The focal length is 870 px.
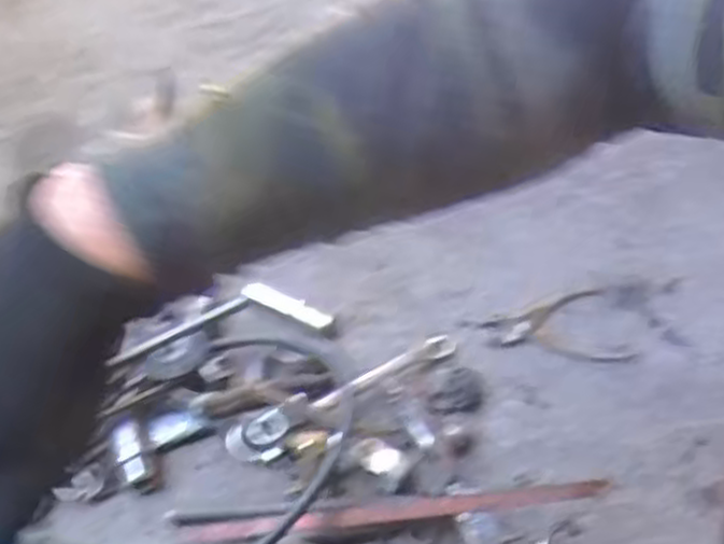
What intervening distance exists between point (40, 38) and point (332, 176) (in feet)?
2.540

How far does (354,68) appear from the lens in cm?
29.9

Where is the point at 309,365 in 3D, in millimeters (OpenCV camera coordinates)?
(-41, 74, 668)

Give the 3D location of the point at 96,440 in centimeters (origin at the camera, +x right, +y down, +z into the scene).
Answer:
(-19.1, 12.1, 60.3)

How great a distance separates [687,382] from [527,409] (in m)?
0.144

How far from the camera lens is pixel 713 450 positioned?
688 mm

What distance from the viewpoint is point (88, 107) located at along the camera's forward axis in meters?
0.897

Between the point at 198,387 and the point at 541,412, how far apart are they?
27.9cm

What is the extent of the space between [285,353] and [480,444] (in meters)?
0.168

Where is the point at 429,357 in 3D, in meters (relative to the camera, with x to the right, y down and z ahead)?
(0.055, 0.072, 0.716)

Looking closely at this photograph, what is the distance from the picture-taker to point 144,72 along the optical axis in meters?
0.934

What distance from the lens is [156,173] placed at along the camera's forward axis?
28.8 cm

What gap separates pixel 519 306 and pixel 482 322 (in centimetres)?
4.5

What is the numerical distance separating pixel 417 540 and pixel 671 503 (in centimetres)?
20.2

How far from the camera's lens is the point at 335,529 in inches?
23.00

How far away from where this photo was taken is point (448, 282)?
786mm

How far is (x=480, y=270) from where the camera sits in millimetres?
802

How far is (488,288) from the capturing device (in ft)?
2.601
